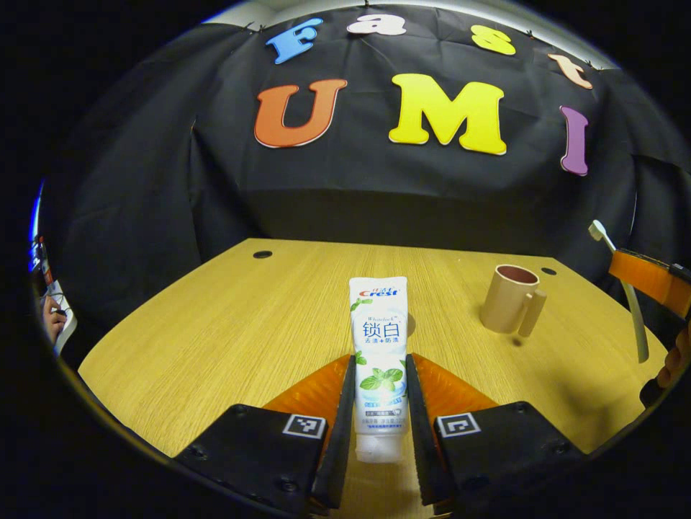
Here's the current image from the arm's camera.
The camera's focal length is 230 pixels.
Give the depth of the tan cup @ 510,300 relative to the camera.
Estimated at 0.246 m.

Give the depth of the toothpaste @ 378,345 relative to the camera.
Estimated at 0.123 m.

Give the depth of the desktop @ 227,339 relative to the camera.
Estimated at 0.276 m.

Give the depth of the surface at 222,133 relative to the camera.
Estimated at 0.552 m.

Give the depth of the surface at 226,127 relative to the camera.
Estimated at 0.545 m.

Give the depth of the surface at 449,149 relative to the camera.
Estimated at 0.518 m.

